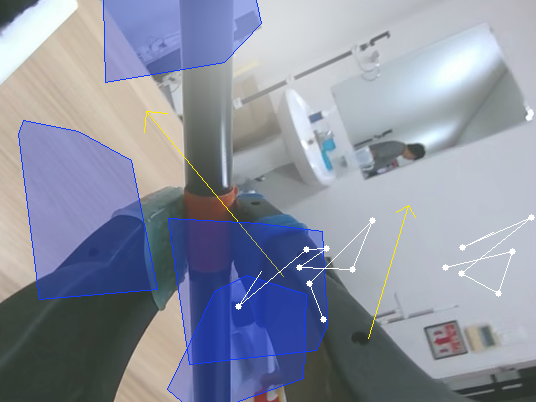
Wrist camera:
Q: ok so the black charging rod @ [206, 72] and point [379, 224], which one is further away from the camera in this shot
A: point [379, 224]
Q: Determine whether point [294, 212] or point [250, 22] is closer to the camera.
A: point [250, 22]
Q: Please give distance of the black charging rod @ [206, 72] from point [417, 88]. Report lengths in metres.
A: 2.67m
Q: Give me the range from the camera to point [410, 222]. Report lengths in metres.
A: 2.44m
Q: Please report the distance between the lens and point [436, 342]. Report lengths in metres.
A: 2.39m
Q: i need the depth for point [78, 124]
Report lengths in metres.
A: 0.40m
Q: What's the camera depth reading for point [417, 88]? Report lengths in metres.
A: 2.51m
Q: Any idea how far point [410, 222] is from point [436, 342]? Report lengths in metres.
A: 0.70m
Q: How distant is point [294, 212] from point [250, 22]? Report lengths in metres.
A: 1.17m
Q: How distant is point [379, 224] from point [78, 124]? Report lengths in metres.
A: 2.23m
